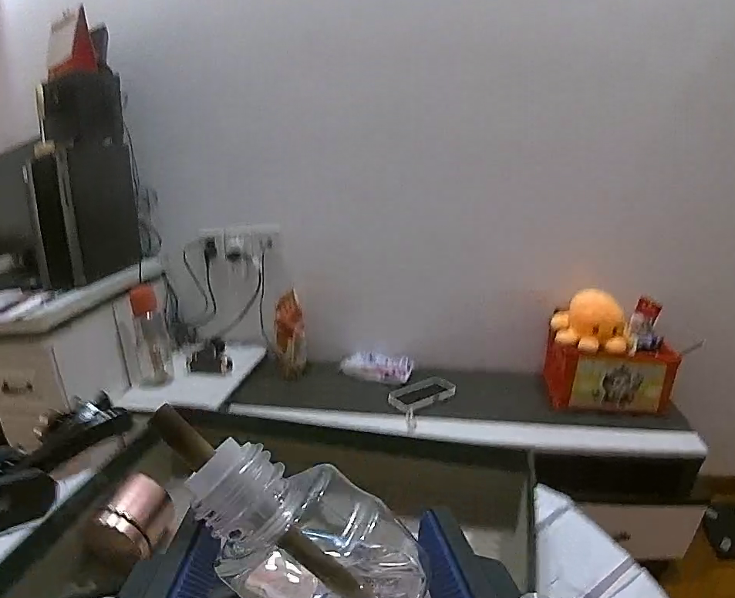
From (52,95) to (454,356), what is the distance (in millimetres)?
1280

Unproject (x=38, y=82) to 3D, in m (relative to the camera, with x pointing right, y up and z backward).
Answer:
(-1.061, 0.817, -1.223)

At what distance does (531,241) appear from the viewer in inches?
46.29

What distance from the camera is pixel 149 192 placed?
4.203ft

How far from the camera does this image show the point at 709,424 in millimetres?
1206

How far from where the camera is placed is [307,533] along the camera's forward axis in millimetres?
101

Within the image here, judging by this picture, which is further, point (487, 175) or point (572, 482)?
point (487, 175)

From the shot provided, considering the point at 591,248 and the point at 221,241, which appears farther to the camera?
the point at 221,241

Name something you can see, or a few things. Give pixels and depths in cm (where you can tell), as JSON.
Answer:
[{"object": "brown wick", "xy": [180, 430]}, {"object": "bottle", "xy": [317, 557], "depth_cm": 9.5}]

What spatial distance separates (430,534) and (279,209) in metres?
1.21

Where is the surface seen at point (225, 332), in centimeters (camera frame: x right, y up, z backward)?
(-41.5, -9.3, -135.5)

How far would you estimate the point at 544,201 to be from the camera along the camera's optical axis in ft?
3.75

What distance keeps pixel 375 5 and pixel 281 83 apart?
32.8 cm

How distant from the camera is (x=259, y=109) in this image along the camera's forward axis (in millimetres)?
1181

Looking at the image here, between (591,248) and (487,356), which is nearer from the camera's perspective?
(591,248)

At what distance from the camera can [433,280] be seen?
4.067ft

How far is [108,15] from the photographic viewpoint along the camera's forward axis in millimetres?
1140

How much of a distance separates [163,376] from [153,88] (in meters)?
0.84
